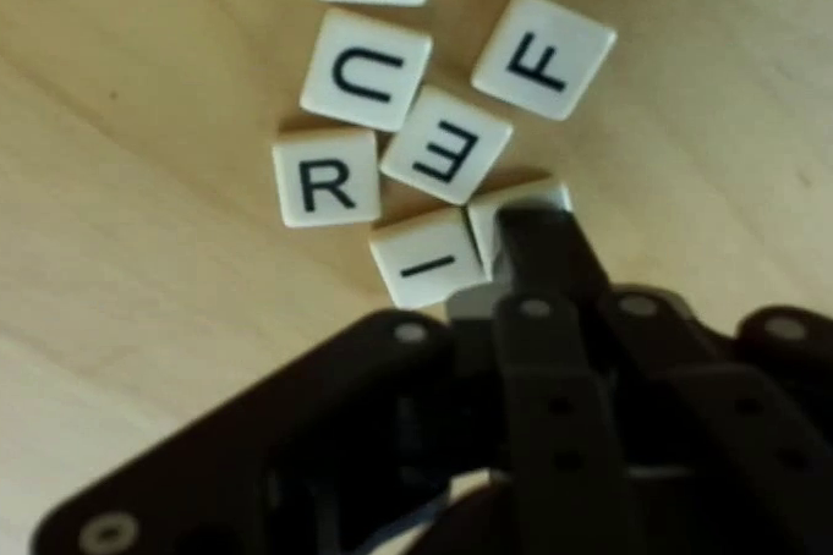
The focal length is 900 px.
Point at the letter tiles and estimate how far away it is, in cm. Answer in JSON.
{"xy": [365, 67], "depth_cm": 15.1}
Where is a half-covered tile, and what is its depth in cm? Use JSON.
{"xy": [502, 202], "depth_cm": 16.9}
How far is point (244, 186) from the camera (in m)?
0.167
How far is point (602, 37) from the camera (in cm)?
15.0
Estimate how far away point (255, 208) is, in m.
0.170
